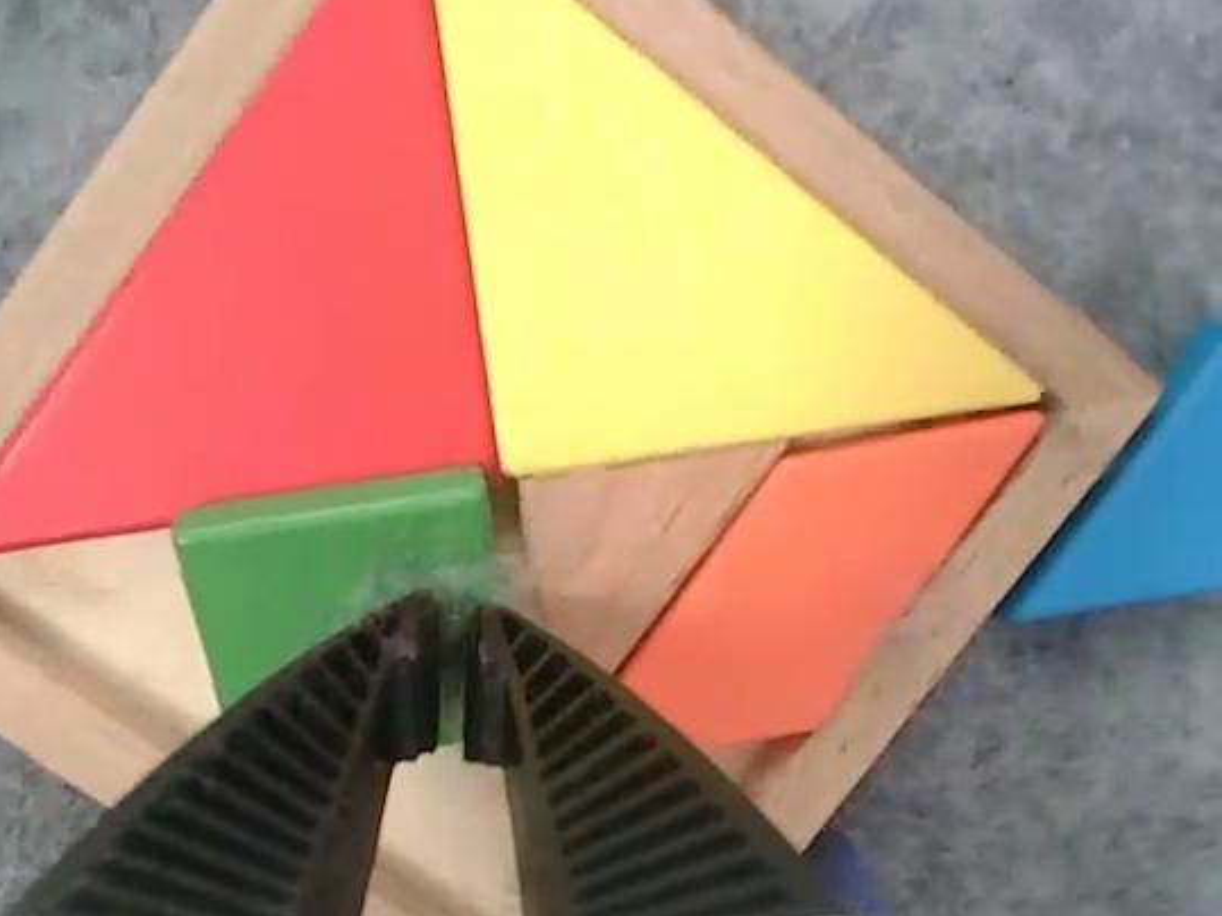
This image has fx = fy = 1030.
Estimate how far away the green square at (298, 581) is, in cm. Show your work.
True size ≈ 3.8 cm
Endpoints: (195, 612), (491, 525)
Size in the image = sqrt((491 - 195)^2 + (612 - 525)^2) = 309 px
Distance from the camera = focal length * true size / size in the image = 1030 * 3.8 / 309 = 12.7 cm
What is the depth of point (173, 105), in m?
0.12
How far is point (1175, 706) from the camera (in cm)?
15.0
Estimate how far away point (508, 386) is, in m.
0.13
